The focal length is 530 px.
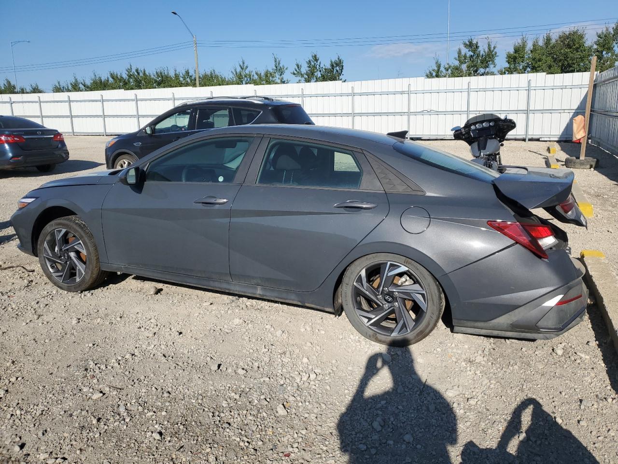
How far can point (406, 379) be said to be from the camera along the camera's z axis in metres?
3.43

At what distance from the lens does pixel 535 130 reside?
20938 mm

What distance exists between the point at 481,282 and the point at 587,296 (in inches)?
35.5

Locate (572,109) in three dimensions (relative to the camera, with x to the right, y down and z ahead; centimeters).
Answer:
(1014, -471, 2030)

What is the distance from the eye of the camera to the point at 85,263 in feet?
16.1

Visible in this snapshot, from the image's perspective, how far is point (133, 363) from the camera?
12.0 feet

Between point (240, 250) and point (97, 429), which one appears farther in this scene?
point (240, 250)

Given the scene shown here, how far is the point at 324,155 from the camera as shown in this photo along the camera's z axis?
4.06 m

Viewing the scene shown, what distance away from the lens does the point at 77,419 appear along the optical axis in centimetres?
302

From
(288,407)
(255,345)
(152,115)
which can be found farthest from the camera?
(152,115)

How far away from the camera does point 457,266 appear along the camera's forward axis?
3.45m

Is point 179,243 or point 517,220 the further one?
point 179,243

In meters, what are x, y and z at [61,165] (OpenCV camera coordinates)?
(-7.30, -1.95, 15.52)

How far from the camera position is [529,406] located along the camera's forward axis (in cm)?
310

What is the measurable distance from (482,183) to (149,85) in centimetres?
4662

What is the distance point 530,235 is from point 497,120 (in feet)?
17.9

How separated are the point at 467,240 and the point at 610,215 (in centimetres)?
551

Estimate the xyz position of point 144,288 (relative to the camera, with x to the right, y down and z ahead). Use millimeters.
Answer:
(-1581, 541, 5070)

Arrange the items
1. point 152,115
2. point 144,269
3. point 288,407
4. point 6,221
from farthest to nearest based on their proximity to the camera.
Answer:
point 152,115, point 6,221, point 144,269, point 288,407

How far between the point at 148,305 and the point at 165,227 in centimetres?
78

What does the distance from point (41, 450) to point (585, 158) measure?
1342 centimetres

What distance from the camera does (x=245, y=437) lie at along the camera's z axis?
113 inches

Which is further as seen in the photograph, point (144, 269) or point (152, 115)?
point (152, 115)
